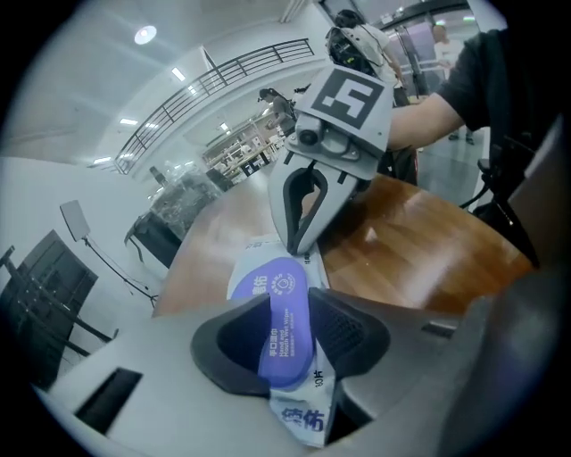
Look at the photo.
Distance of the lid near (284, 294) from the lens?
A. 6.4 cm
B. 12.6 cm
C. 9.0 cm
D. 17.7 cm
B
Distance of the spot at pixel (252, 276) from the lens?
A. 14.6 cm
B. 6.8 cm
A
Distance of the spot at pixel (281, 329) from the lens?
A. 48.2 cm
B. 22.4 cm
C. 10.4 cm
C
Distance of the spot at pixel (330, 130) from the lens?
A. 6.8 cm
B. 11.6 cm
B
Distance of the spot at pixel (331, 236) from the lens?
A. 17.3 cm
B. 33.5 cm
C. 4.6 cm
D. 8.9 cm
A
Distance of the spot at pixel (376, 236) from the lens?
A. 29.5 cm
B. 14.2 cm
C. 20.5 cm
B
